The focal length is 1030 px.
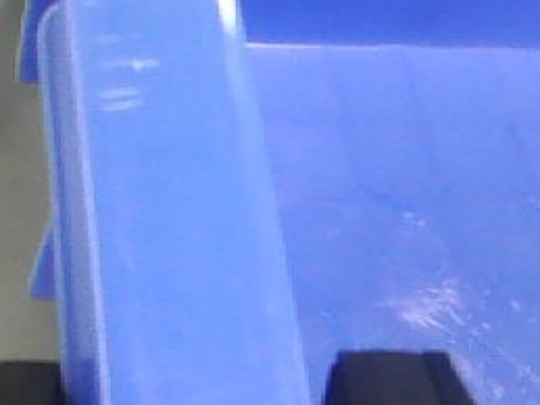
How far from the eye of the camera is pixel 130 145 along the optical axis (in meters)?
0.107

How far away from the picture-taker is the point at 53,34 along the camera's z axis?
4.56 inches

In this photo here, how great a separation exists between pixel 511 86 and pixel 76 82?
0.848 ft

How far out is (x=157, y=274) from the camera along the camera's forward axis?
109 millimetres

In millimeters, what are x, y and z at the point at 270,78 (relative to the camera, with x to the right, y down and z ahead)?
(0, -40, 330)

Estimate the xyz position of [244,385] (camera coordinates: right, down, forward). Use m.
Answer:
(-0.003, 0.018, 0.106)

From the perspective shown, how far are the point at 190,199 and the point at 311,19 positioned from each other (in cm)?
23.5

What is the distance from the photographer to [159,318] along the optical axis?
0.107 metres

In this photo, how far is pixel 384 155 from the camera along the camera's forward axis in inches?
13.23

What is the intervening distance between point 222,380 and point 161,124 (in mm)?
27

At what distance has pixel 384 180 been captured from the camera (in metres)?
0.329

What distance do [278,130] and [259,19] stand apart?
0.037m

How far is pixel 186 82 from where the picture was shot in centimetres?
11.1

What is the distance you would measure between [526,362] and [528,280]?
3.0cm

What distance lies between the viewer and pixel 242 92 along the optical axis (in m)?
0.114

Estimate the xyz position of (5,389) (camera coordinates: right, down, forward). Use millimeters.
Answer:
(-26, 18, 100)

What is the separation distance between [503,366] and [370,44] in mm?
112

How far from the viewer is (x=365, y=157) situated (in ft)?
1.100
